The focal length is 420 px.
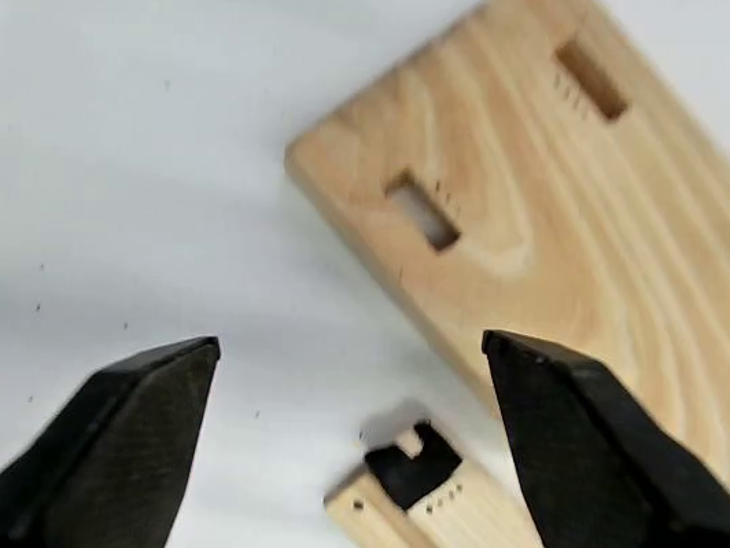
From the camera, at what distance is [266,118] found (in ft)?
0.571

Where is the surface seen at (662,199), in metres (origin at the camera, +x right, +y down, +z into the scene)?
(0.111, -0.027, 0.159)

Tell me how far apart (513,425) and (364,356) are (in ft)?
0.265

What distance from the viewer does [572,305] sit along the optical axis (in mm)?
149

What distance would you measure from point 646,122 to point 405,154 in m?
0.094

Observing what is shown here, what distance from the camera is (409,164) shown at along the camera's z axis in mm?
152

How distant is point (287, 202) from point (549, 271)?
0.103 m

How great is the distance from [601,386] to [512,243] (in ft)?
0.299

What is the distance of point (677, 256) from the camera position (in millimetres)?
156

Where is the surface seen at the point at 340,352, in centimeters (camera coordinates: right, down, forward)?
(-0.9, 3.1, 16.1)

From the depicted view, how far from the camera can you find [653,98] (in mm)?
165

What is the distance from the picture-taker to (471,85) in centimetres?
15.9

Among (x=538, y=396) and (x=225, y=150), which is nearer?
(x=538, y=396)

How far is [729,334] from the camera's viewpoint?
0.152m

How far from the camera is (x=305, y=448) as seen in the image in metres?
0.153

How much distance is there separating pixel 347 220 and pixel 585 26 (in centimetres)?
11.9

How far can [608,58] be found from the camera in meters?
0.166

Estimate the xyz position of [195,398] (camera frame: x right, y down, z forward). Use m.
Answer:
(-0.036, 0.027, 0.088)

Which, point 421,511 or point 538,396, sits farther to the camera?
point 421,511
